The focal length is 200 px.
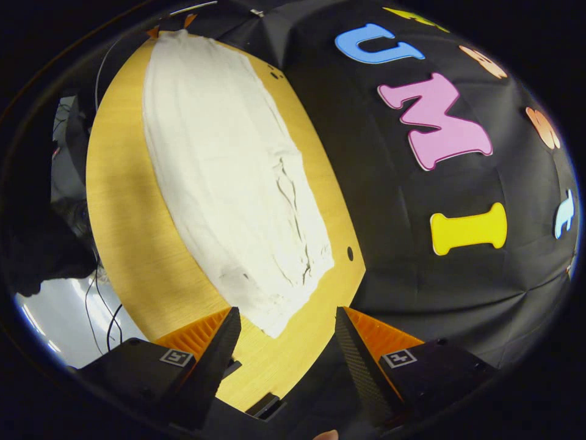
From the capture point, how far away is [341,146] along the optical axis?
70.4 centimetres

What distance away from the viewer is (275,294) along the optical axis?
0.32 m

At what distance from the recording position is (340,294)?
54.0 centimetres

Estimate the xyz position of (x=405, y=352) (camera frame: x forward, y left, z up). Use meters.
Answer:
(0.058, -0.052, -0.068)

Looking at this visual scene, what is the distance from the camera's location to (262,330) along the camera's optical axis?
267 millimetres

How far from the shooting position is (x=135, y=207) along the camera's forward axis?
170 mm

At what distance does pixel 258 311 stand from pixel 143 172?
0.928 ft

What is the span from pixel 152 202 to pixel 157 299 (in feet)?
0.42

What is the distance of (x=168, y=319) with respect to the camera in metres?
0.16

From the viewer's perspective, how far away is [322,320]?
423mm

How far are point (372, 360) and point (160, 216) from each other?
9.88 inches

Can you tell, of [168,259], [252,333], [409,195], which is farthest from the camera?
[409,195]

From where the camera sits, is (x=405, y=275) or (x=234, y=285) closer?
(x=234, y=285)

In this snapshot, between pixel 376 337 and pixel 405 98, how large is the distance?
2.461 feet

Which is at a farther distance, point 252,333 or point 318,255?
point 318,255

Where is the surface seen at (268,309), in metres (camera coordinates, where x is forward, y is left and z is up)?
(0.294, 0.041, -0.169)

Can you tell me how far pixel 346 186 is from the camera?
29.87 inches

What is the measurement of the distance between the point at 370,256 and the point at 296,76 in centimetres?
99.5

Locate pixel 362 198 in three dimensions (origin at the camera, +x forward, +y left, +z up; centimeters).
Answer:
(73.4, -27.3, 9.8)

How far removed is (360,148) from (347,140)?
0.206ft

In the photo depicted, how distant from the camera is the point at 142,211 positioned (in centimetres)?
17.7

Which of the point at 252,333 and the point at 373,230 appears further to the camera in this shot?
the point at 373,230

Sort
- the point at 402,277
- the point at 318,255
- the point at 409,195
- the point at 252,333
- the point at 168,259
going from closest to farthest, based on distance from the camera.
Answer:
the point at 168,259, the point at 252,333, the point at 318,255, the point at 409,195, the point at 402,277
